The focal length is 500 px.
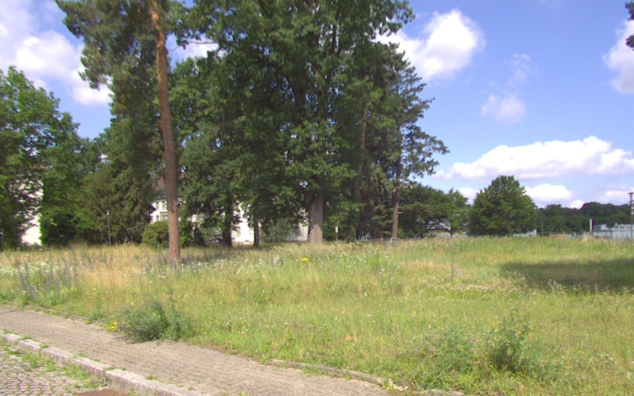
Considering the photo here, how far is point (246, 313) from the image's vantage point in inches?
384

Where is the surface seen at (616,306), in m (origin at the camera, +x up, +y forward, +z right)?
(-1.89, 8.67, 5.36)

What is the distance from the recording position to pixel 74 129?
50.2 meters

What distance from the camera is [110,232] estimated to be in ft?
240

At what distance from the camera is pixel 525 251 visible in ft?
95.8

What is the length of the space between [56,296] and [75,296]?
1.54 feet

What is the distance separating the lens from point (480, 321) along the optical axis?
7.77 meters

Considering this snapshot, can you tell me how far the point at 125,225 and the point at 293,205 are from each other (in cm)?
4668

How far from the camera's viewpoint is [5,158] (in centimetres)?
4465

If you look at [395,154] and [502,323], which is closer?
[502,323]

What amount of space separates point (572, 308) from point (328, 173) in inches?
1037

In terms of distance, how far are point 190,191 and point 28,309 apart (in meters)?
41.6

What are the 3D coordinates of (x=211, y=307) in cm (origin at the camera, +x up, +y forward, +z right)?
(-224, 1047, -221)

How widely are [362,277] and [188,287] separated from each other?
246 inches

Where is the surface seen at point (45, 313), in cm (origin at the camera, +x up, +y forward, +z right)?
(-238, 1061, -570)

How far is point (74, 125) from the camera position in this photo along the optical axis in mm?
49936

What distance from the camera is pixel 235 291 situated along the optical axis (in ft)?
40.3

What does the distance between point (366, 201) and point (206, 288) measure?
3244 cm

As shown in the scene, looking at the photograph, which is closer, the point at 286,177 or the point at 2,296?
the point at 2,296

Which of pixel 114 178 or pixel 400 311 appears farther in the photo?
pixel 114 178

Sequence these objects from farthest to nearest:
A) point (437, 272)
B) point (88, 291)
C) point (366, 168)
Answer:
point (366, 168)
point (437, 272)
point (88, 291)

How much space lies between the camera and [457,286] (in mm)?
13327

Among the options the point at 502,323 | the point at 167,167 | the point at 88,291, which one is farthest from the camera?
the point at 167,167
